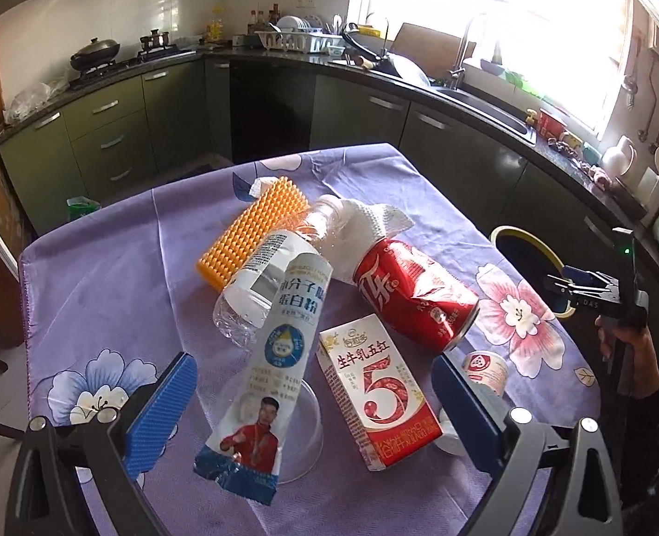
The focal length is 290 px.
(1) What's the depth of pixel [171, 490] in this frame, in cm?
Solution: roughly 14.0 centimeters
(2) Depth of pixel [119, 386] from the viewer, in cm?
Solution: roughly 18.2 centimeters
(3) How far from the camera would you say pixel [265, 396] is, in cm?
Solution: roughly 11.3 centimeters
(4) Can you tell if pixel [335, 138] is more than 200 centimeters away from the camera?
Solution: no
